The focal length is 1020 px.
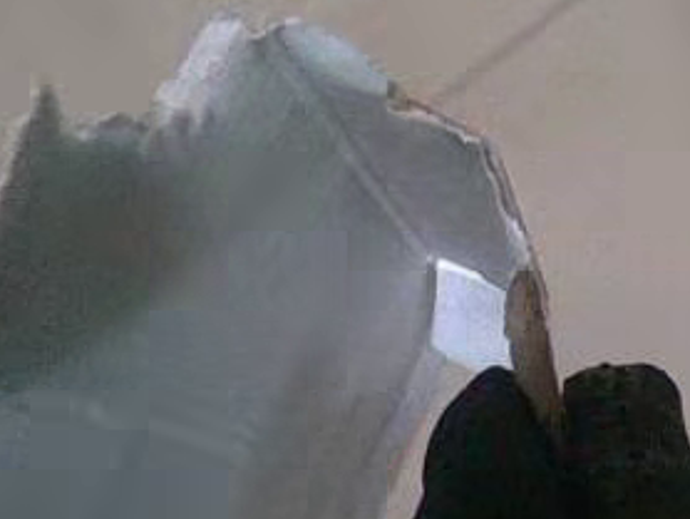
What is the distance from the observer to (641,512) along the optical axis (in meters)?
0.069

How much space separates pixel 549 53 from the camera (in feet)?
2.323

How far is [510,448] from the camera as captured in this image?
0.068 metres

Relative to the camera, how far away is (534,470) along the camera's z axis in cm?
6.8
